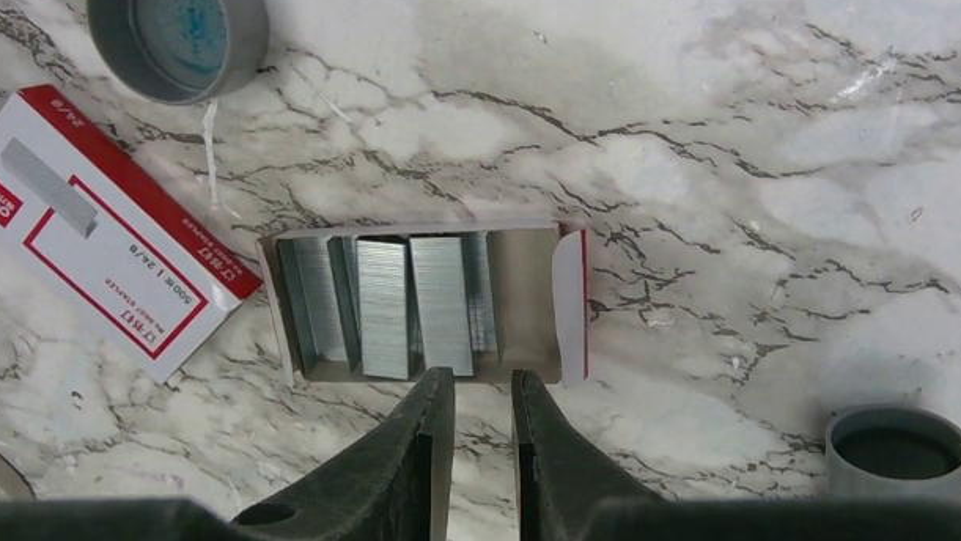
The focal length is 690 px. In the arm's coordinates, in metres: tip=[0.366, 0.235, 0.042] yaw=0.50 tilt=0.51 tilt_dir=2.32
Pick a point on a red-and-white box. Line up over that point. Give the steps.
Red-and-white box: pixel (54, 191)
Going straight down, the gripper lands at: (499, 346)
Offset right in the picture ≈ -0.107 m
Offset up in the picture ≈ 0.037 m
Picture right, in the arm's axes = (cos(yaw), sin(yaw)) = (cos(0.50), sin(0.50)) = (0.878, 0.479)
Picture up, in the arm's axes = (-sin(yaw), cos(yaw)) = (-0.479, 0.878)
Move = offset right · picture right + offset up · picture up = -0.107 · (0.878, 0.479) + 0.037 · (-0.479, 0.878) = (-0.112, -0.019) m
New position = tip + move = (0.366, 0.235) + (-0.112, -0.019) = (0.254, 0.216) m
Length of the move = √((-0.112)² + (-0.019)²) = 0.114 m
Lined up to begin with (within 0.02 m)? 0.114 ≥ 0.02, so no
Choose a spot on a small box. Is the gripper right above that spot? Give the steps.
Small box: pixel (537, 338)
Going straight down, the gripper lands at: (499, 346)
Offset right in the picture ≈ 0.009 m
Offset up in the picture ≈ 0.002 m
Picture right, in the arm's axes = (cos(yaw), sin(yaw)) = (cos(0.50), sin(0.50)) = (0.878, 0.479)
Picture up, in the arm's axes = (-sin(yaw), cos(yaw)) = (-0.479, 0.878)
Move = offset right · picture right + offset up · picture up = 0.009 · (0.878, 0.479) + 0.002 · (-0.479, 0.878) = (0.007, 0.006) m
New position = tip + move = (0.366, 0.235) + (0.007, 0.006) = (0.373, 0.241) m
Length of the move = √(0.007² + 0.006²) = 0.009 m
Lined up (within 0.02 m)? 0.009 < 0.02, so yes
